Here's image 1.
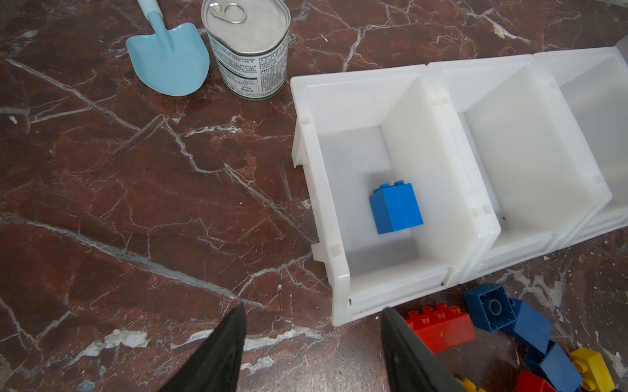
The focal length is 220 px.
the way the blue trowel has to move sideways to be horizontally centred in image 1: right.
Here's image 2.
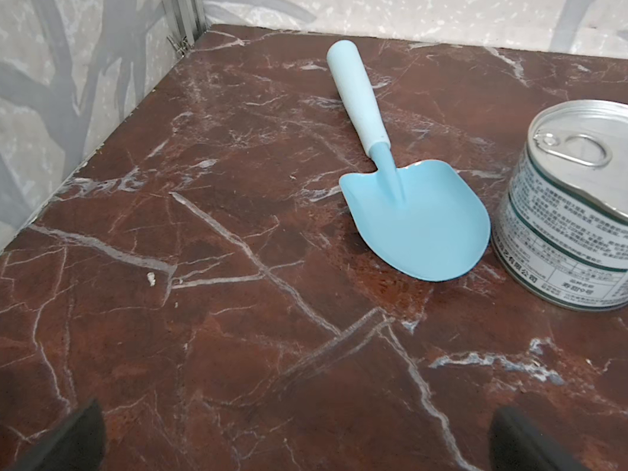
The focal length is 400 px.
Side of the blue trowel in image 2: right.
